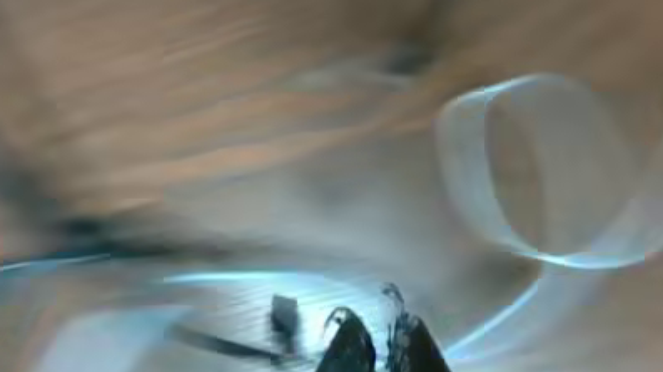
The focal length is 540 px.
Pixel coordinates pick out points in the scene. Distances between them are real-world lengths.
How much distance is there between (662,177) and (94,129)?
34.1 centimetres

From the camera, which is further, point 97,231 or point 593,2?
point 97,231

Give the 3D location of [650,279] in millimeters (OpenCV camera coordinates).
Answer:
(191, 56, 309)

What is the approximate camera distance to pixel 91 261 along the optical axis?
356 millimetres

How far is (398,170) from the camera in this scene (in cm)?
32.1

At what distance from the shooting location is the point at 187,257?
1.137 ft

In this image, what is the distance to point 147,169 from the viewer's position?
342mm

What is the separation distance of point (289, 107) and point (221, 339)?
153 millimetres

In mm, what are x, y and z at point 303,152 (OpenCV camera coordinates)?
(-16, -20, 327)

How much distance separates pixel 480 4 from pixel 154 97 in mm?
201

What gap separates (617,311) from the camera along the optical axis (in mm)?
314

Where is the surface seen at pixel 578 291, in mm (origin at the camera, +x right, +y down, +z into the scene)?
(149, 63, 316)

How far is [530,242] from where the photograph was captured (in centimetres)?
31.6

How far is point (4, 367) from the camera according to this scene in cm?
37.4

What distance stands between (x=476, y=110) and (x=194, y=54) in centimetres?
17.1

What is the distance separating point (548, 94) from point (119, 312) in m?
0.30

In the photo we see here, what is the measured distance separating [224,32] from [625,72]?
0.767 feet

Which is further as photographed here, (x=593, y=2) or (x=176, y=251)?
(x=176, y=251)

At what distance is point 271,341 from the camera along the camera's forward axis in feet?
1.14

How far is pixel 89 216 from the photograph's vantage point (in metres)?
0.35

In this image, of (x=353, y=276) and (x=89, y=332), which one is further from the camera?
(x=89, y=332)
